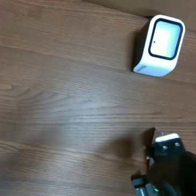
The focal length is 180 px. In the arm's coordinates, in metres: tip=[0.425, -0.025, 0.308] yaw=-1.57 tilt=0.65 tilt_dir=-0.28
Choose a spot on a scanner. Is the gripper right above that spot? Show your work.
Scanner: pixel (160, 46)
Where the gripper would land: (52, 134)
Error right in the image ≈ 0.230 m
Error up in the image ≈ 0.202 m
Image right, in the arm's axes = (cos(yaw), sin(yaw)) = (cos(-1.57), sin(-1.57)) = (0.001, -1.000)
Image up, in the arm's axes = (-sin(yaw), cos(yaw)) = (1.000, 0.001)
Move = error right × image right + error up × image up = 0.230 × (0.001, -1.000) + 0.202 × (1.000, 0.001) = (0.202, -0.230) m
Goal = tip + move = (0.425, -0.025) + (0.202, -0.230) = (0.627, -0.255) m
Length of the move = √(0.202² + (-0.230)²) = 0.306 m
Lined up (within 0.02 m)? 0.306 ≥ 0.02, so no
